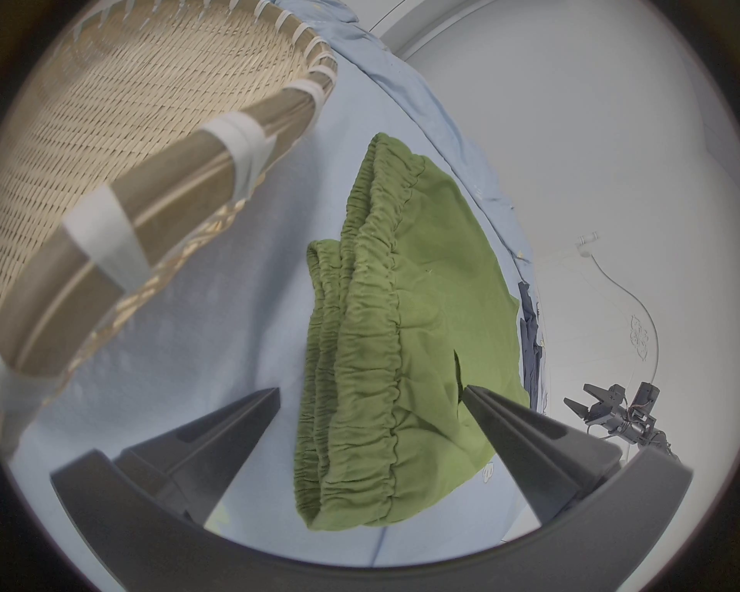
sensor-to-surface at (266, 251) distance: 0.099 m
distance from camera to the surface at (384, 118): 0.256 m
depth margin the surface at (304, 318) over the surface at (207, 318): 0.032 m
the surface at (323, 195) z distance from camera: 0.136 m
